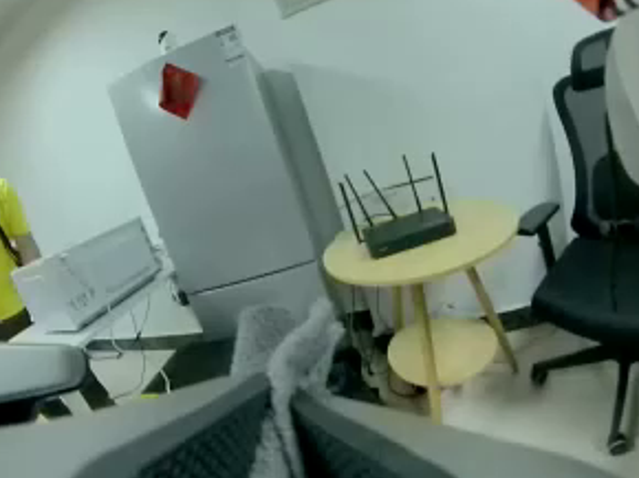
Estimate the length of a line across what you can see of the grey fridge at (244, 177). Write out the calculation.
True size ~ 72.8 cm
Edges: (153, 211), (319, 150)
Size in the image = sqrt((319 - 153)**2 + (211 - 150)**2) = 177 px
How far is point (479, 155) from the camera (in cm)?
119.7
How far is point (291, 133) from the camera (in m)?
1.42
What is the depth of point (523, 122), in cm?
111.5
